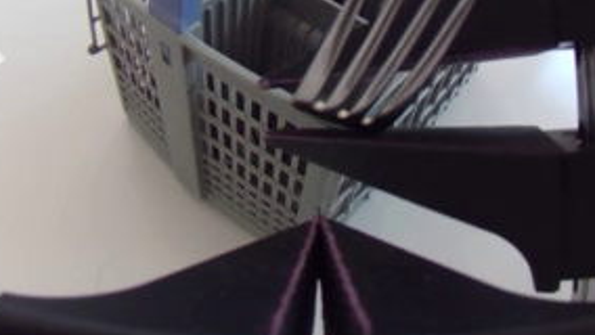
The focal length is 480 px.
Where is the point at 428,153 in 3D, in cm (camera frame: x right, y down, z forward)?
(2.9, -0.3, 10.2)

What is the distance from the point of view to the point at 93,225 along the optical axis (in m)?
0.237

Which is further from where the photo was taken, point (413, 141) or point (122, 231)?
point (122, 231)

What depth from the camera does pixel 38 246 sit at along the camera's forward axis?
22.5cm

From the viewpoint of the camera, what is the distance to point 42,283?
0.703 ft

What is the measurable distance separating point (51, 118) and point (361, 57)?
23.7 cm

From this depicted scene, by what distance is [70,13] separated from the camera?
32.6 centimetres

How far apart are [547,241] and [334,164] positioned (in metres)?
0.054

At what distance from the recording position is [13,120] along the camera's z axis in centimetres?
26.6

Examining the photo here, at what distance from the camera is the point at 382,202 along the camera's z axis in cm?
26.3

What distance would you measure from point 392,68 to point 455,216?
0.036m

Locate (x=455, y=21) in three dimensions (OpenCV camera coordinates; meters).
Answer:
(0.033, -0.030, 0.091)

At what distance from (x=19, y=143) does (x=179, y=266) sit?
0.426 feet

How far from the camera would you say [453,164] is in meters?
0.099

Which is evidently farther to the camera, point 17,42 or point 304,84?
point 17,42

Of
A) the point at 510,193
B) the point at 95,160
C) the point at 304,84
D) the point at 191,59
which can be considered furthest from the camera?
the point at 95,160

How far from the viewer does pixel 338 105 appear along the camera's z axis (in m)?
0.113

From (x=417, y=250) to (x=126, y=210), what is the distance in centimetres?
15.8

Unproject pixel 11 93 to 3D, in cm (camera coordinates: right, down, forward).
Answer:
(-19.4, -4.4, 27.7)

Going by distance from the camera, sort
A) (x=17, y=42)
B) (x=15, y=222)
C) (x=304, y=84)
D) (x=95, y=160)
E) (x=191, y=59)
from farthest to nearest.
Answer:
(x=17, y=42) > (x=95, y=160) > (x=15, y=222) > (x=191, y=59) > (x=304, y=84)

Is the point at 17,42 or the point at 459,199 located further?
the point at 17,42

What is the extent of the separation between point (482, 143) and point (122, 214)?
200 mm

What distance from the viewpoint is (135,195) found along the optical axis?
0.250 m
